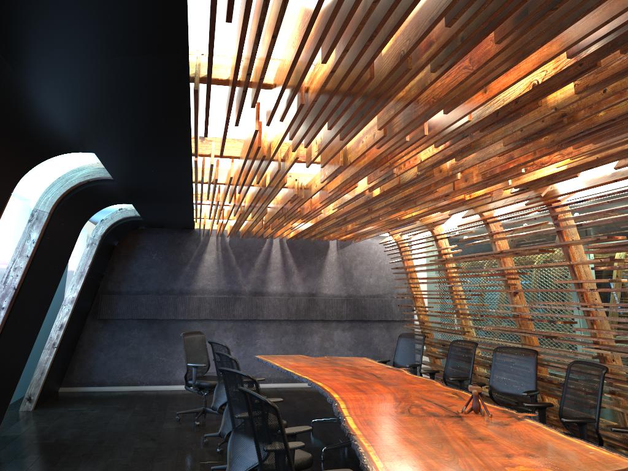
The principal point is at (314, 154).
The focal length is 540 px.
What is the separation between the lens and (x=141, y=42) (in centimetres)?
275

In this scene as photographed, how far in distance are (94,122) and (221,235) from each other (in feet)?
22.9

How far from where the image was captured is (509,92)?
3.14 meters

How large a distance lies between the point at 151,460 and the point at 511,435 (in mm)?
4029

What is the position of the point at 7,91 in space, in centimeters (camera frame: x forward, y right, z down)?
(337, -192, -40)

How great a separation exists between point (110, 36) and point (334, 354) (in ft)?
31.9

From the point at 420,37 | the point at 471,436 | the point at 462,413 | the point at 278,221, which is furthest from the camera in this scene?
the point at 278,221

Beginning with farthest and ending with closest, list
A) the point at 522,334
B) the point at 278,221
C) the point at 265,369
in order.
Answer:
the point at 265,369 > the point at 278,221 > the point at 522,334

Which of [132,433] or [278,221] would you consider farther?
[278,221]

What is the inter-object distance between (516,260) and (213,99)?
5844 mm

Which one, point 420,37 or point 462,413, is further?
point 462,413

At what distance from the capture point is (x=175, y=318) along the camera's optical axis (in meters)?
10.6

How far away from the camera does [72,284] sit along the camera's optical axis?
8.87m

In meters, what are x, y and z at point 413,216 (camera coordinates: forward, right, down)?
(7.72, 1.42, 0.88)

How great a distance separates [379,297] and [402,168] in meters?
7.26

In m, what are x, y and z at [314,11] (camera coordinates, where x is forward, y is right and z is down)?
(2.17, 0.00, -0.58)

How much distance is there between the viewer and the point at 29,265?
5928 millimetres

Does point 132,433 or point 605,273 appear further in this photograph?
point 132,433

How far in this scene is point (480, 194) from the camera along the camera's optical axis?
599cm

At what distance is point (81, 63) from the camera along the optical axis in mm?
3014

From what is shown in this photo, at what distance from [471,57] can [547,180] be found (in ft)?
9.76

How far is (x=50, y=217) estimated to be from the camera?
20.0 feet

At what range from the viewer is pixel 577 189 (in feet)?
16.7
